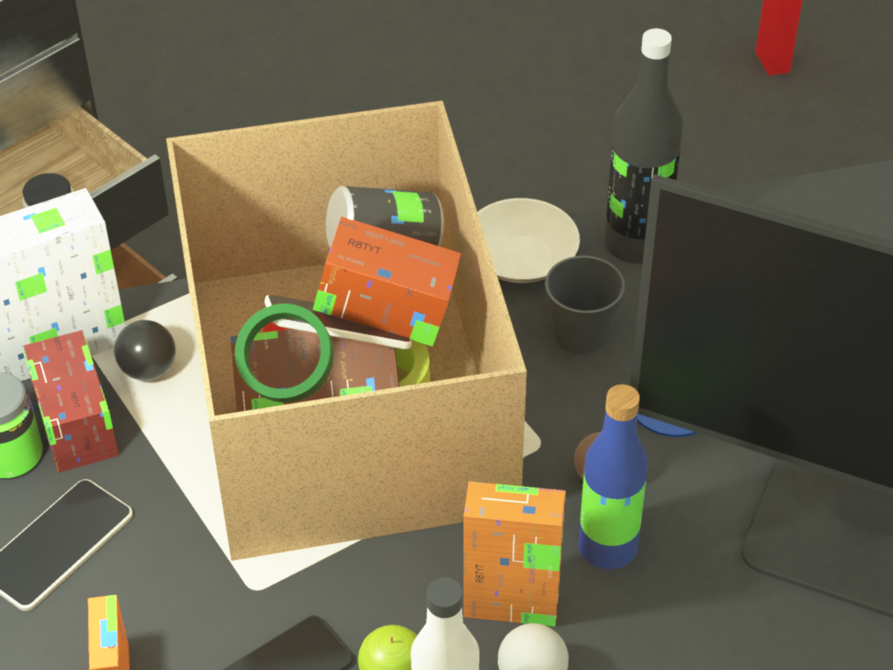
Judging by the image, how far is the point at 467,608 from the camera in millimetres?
1788

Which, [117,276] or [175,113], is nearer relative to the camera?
[117,276]

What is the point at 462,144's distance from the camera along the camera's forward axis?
3.543 meters

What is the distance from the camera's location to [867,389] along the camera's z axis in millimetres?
1706

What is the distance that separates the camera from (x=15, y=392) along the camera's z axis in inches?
73.57

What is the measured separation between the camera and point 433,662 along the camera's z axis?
158.4 cm

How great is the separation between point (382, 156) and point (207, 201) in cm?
19.8

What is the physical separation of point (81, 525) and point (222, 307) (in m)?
0.330

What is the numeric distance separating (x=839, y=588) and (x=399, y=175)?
25.99 inches

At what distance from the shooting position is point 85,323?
1.996 meters

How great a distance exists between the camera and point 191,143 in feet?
6.410

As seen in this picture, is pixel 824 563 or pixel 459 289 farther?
pixel 459 289

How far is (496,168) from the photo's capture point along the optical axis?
3.496 metres

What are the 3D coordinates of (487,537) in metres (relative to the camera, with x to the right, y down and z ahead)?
(0.038, 0.188, 1.698)

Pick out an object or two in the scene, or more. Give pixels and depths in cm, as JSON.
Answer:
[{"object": "phone", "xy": [59, 543], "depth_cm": 185.4}, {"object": "ball", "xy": [144, 350], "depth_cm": 196.2}]

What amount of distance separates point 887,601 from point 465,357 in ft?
1.729

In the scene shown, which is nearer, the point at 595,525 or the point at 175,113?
the point at 595,525

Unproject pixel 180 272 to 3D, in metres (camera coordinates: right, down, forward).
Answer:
(-0.482, -0.114, 3.314)
